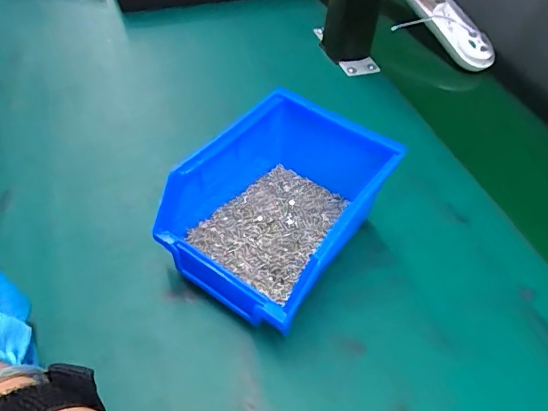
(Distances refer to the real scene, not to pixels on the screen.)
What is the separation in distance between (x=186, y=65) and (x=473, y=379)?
0.398m

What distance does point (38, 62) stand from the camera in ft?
1.540

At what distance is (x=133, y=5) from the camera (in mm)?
565

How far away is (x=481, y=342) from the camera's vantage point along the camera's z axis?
0.287m

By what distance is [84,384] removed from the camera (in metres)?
0.185

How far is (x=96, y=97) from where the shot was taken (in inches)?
17.13

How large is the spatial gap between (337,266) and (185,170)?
0.414 ft

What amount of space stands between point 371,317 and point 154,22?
17.76 inches

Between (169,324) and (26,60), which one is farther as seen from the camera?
(26,60)

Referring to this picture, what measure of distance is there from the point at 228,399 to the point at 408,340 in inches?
4.70

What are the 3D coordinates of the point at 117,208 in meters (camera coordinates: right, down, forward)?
(-0.120, 0.002, 0.345)

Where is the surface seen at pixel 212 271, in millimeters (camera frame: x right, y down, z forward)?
(-38, 41, 277)

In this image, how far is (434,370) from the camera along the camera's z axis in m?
0.276

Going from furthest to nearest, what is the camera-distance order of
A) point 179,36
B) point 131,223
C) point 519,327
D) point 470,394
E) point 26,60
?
point 179,36 → point 26,60 → point 131,223 → point 519,327 → point 470,394

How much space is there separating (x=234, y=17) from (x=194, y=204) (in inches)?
13.54

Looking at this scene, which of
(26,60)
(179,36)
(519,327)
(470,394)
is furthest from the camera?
(179,36)

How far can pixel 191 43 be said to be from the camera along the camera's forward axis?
521 mm

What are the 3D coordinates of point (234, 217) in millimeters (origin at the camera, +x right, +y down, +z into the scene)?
(-28, 8, 326)

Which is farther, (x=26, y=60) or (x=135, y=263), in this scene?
(x=26, y=60)

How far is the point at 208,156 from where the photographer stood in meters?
0.294

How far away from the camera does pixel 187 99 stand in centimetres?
44.7

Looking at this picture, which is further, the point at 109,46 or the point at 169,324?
the point at 109,46

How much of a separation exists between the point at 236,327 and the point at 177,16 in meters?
0.439
